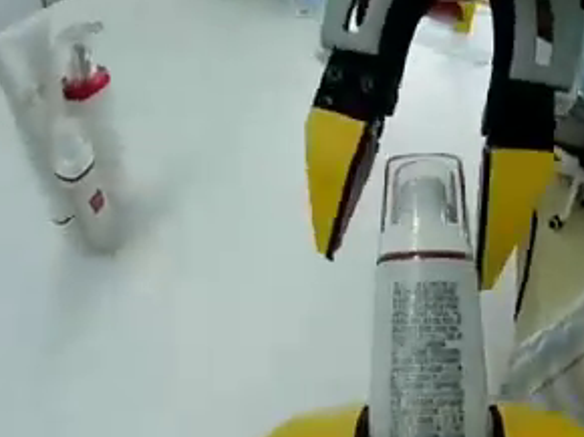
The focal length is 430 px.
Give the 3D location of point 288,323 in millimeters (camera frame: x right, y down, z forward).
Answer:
(-4, 74, 298)

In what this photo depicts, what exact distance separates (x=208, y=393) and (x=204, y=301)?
7.4 cm

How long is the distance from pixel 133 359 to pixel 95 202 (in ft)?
0.385

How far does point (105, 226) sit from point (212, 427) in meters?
0.175

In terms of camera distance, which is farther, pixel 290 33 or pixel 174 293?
pixel 290 33

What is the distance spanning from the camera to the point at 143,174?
1.359ft

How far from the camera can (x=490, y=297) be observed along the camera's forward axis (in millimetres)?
313

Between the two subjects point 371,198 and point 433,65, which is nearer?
point 371,198

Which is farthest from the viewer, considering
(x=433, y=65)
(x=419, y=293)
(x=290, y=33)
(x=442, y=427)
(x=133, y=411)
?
(x=290, y=33)

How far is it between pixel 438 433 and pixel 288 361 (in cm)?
20.3

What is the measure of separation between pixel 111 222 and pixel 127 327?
87 millimetres

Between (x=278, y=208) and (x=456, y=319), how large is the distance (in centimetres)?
29.3

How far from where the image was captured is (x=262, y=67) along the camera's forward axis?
60.3cm

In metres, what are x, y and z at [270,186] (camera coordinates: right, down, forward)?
(-0.021, -0.030, 0.406)

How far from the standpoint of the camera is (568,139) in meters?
1.334

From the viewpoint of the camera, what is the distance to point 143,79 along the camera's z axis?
57.0 cm

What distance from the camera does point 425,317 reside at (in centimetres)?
10.0

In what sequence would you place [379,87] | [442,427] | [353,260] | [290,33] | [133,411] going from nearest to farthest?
[442,427], [379,87], [133,411], [353,260], [290,33]

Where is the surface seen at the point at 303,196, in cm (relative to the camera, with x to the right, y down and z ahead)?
(1.0, -2.0, 39.6)

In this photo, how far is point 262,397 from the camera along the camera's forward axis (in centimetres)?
25.7

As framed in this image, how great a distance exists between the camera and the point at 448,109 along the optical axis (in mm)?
539

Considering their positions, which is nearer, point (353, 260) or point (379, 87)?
point (379, 87)

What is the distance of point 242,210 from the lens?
1.248ft
